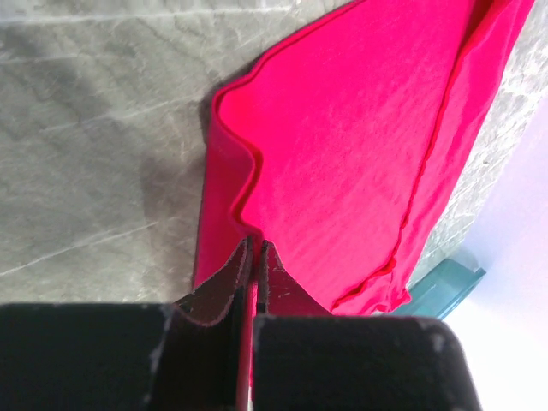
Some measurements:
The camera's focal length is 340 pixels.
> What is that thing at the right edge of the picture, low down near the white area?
It's a teal, plastic-looking object that is only partly in view, so I can't tell exactly what it is.
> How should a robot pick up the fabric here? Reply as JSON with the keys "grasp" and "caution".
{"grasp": "pinch a raised fold or edge between the fingers", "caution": "lift slowly so the cloth doesn't slip or bunch up"}
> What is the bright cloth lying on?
a grey, marble-patterned surface
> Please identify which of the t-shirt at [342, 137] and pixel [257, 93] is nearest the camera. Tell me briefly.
Pixel [257, 93] is closest.
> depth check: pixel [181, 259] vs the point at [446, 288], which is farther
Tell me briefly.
It would be the point at [446, 288].
